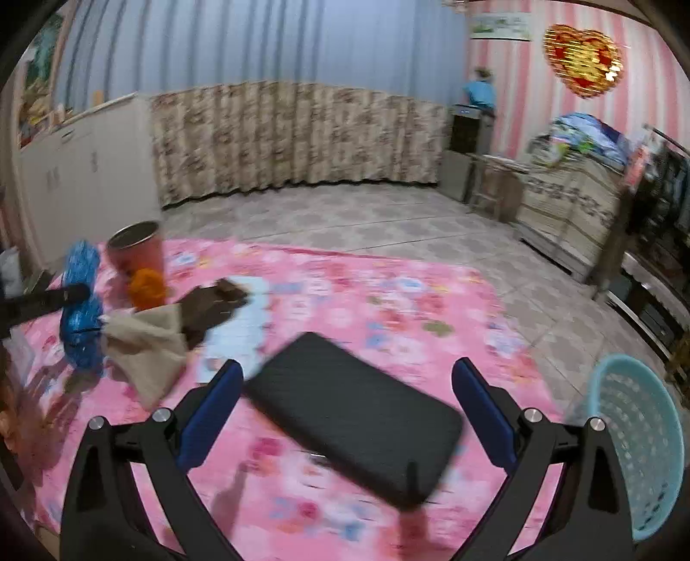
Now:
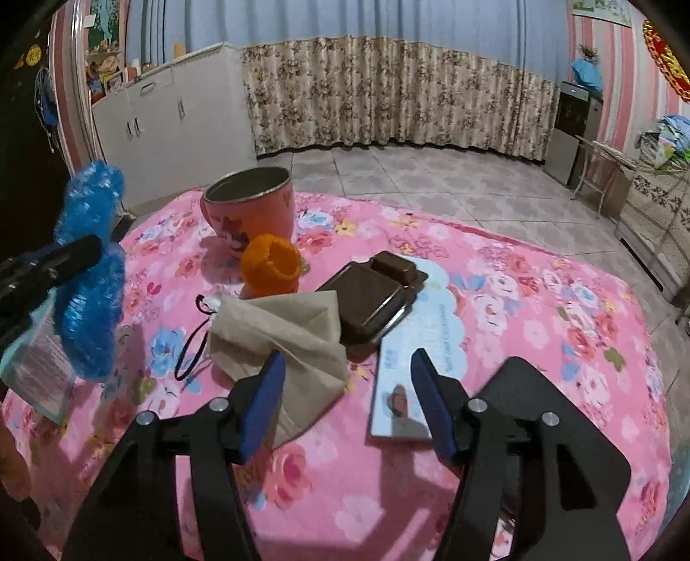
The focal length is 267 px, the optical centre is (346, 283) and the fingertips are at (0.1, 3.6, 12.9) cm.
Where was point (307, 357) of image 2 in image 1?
[160, 343]
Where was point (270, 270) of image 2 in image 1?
[145, 292]
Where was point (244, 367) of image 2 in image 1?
[127, 357]
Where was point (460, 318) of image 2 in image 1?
[271, 312]
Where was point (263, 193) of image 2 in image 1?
[142, 240]
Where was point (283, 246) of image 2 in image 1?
[154, 276]
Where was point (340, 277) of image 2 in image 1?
[188, 295]
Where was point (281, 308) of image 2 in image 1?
[147, 315]
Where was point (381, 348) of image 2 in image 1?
[209, 334]
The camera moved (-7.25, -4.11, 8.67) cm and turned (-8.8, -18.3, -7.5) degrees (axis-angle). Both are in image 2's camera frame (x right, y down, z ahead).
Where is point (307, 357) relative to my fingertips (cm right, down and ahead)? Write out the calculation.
Match in image 1: (160, 343)
Lens distortion: large, but it mostly cancels out here
With the camera's turn undone = (160, 343) rotated by (8.8, 18.3, 7.5) degrees = (266, 280)
Disparity in y = 280 - 357 = -77 px
Pixels from centre = 280 - 283 = -3 px
Depth = (focal length × move down - pixels from centre × move ahead) / disparity = (267 × (-4.11) - (-3) × 8.67) / (-77) = (-1097.37 - (-26.01)) / (-77) = -1071.36 / (-77) = 13.9 cm
Right of the camera ≈ -2.1 cm
Down from the camera ≈ 4.0 cm
Offset = (right, down, depth) - fingertips = (-2.1, 4.0, 13.9) - (0.1, 3.6, 12.9) = (-2.2, 0.4, 1.0) cm
Is that point where the fingertips would close? maybe
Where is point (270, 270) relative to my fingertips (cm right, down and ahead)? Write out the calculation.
Match in image 1: (145, 292)
Lens distortion: too large to triangulate
Depth ≈ 17.6 cm
Right of the camera = (x - centre x) × depth / focal length = (270 - 346) × 17.6 / 267 = -5.0 cm
Down from the camera = (y - centre y) × depth / focal length = (270 - 283) × 17.6 / 267 = -0.9 cm
Offset = (right, down, depth) - fingertips = (-5.0, -0.9, 17.6) - (0.1, 3.6, 12.9) = (-5.1, -4.5, 4.7) cm
Is that point where the fingertips would close? no
